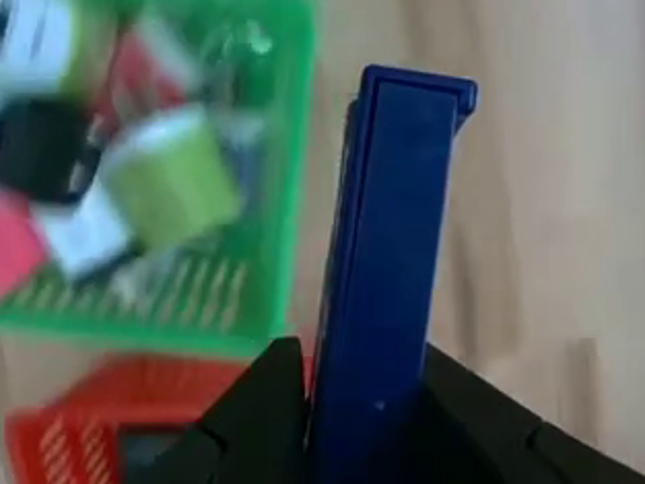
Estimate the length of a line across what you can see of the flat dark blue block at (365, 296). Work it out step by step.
True span ≈ 1.3 cm
Opposite edges: (324, 290), (428, 305)
Span in pixels = √((428 − 324)² + (305 − 290)²) = 105 px
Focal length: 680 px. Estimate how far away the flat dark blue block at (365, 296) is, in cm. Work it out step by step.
Distance = focal length × true span / span in pixels = 680 × 1.3 / 105 = 8.4 cm
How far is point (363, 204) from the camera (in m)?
0.085
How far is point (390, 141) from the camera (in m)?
0.085
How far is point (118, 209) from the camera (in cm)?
21.7
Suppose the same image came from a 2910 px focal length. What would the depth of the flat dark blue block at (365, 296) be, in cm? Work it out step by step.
Distance = focal length × true span / span in pixels = 2910 × 1.3 / 105 = 36.0 cm
